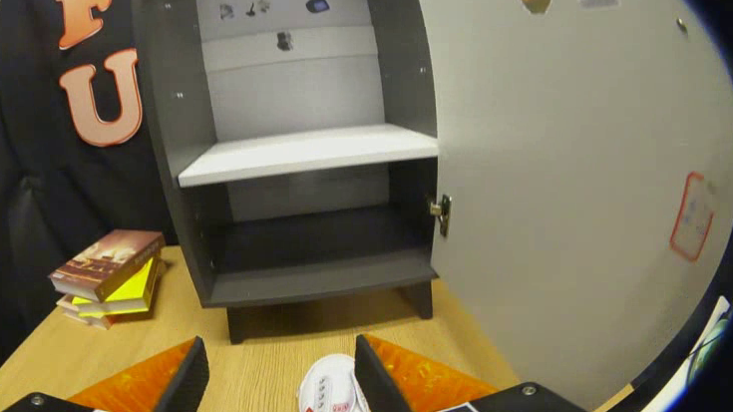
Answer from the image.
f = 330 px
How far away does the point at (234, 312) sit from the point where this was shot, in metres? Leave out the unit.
0.418

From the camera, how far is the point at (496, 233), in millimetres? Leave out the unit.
308

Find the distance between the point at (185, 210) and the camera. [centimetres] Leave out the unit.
33.5

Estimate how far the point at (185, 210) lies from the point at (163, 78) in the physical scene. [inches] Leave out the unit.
7.4

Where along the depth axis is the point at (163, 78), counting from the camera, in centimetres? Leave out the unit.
30.1

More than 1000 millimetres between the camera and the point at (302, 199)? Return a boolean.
False

